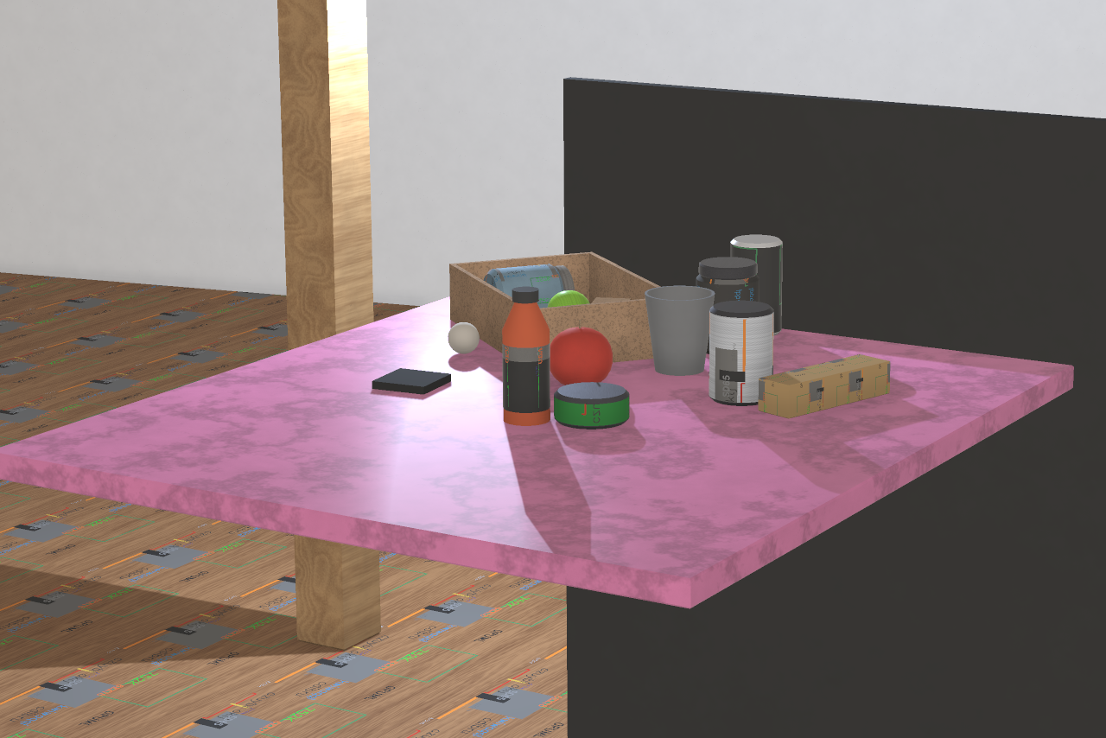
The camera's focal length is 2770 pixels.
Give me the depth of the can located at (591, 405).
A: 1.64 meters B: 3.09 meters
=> B
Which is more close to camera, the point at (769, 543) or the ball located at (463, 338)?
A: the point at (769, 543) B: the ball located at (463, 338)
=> A
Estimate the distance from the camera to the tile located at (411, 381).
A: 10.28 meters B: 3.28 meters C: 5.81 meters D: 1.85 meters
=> B
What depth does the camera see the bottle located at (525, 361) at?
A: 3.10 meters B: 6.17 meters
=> A
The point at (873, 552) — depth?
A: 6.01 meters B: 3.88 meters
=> B
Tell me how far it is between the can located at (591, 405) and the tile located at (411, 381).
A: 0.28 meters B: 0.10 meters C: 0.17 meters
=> A
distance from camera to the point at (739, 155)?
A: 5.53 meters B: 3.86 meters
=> B
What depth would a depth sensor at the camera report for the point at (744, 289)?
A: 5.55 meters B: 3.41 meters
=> B
